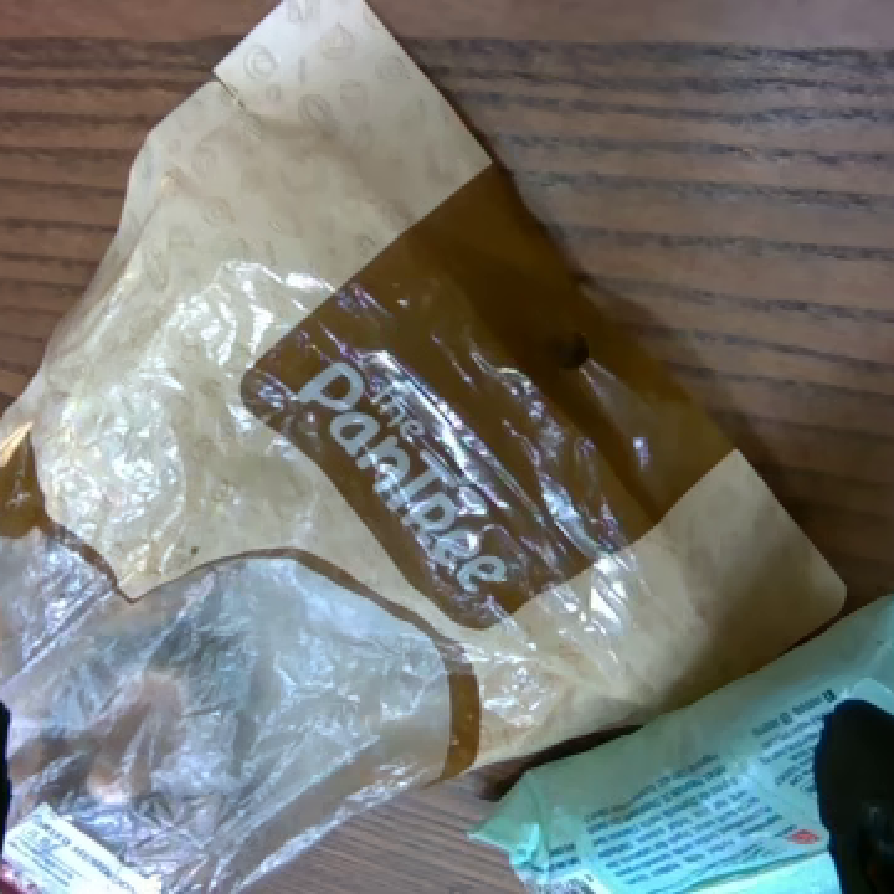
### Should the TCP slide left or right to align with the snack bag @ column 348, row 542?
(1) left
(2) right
(1)

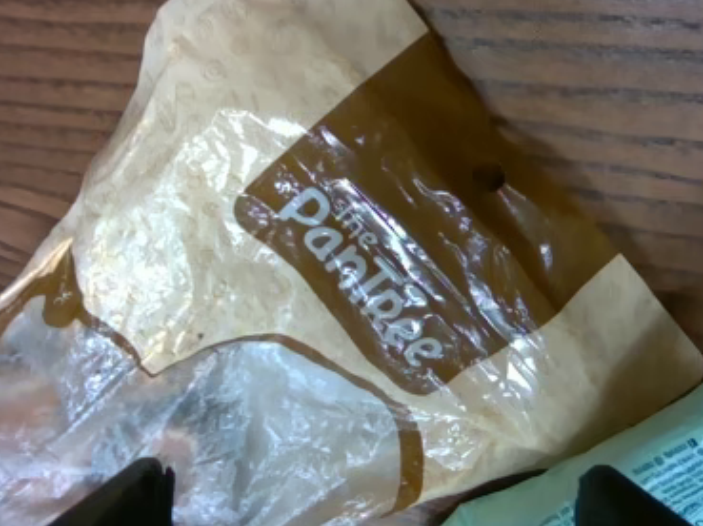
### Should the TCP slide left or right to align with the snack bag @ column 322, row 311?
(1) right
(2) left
(2)

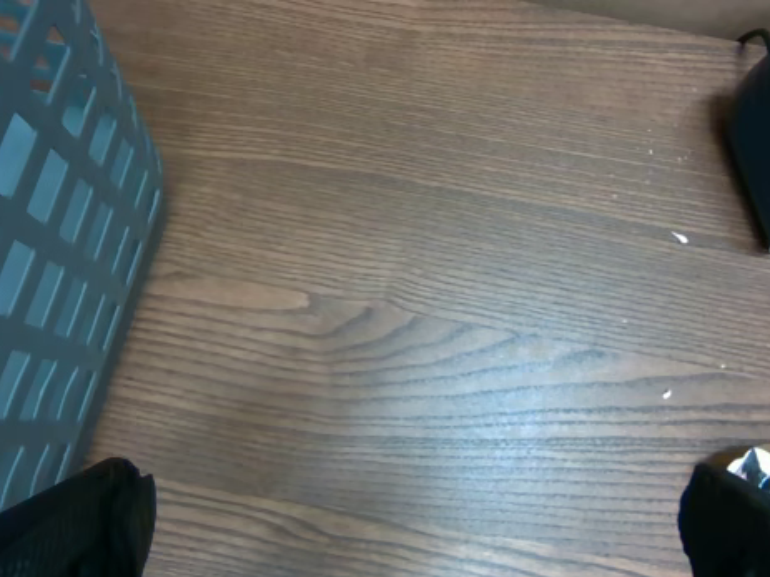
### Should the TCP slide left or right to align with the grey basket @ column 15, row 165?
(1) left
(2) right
(1)

